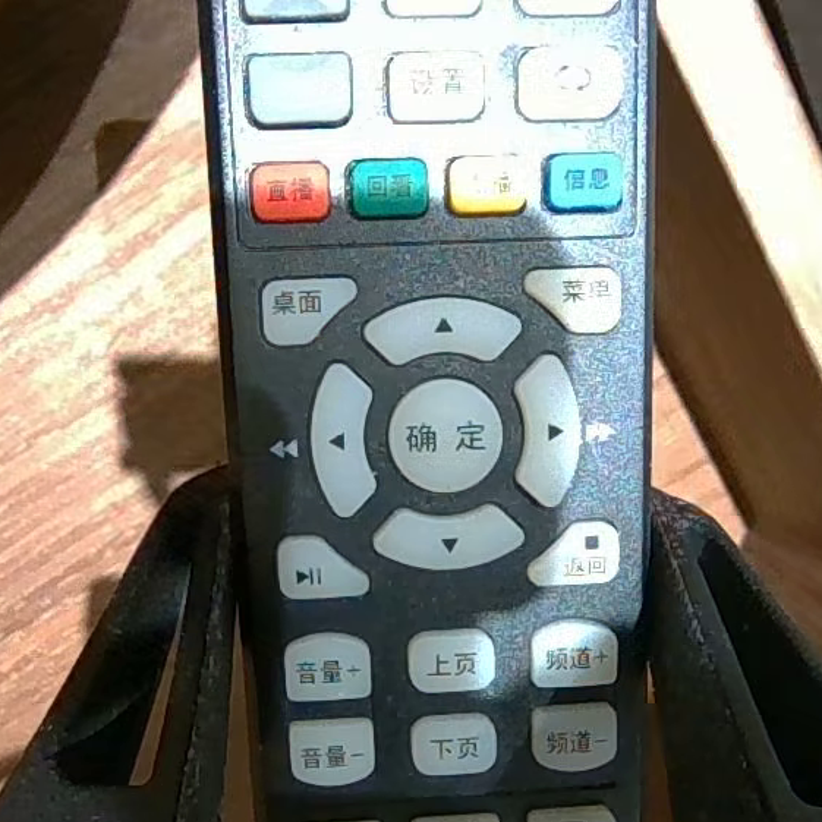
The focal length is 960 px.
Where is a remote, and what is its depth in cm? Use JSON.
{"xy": [424, 122], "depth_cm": 8.4}
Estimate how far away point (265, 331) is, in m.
0.088
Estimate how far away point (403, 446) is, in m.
0.091
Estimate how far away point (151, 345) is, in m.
0.200
